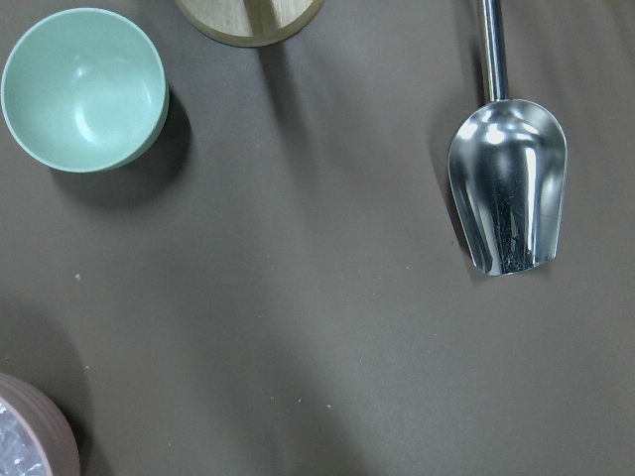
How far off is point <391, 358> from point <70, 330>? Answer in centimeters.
The distance is about 29.0 cm.
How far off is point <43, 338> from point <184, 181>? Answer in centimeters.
The distance is about 19.1 cm.
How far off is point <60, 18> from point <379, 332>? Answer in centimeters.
The distance is about 37.4 cm.
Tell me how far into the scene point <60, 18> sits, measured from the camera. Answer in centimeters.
I'd estimate 37.0 cm.
